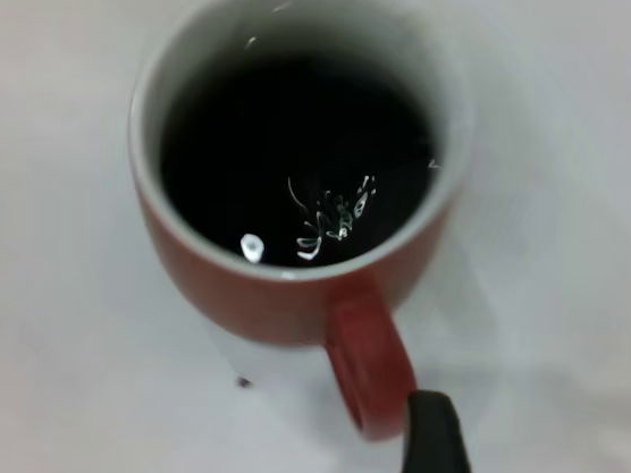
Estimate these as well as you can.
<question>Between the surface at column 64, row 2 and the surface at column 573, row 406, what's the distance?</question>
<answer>25.6cm</answer>
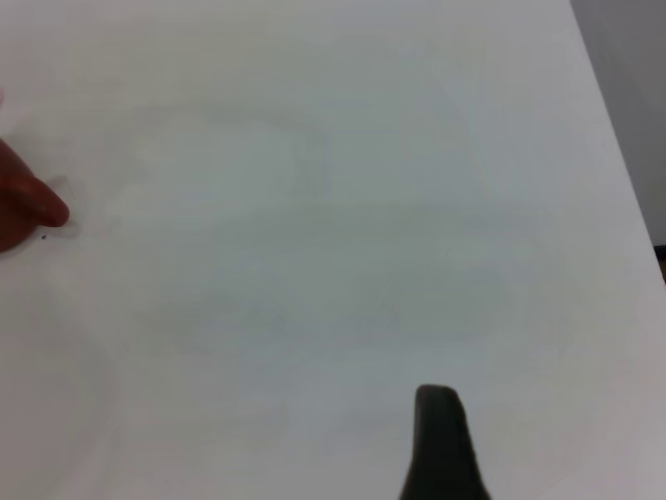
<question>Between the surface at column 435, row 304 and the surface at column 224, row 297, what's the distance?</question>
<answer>17.6cm</answer>
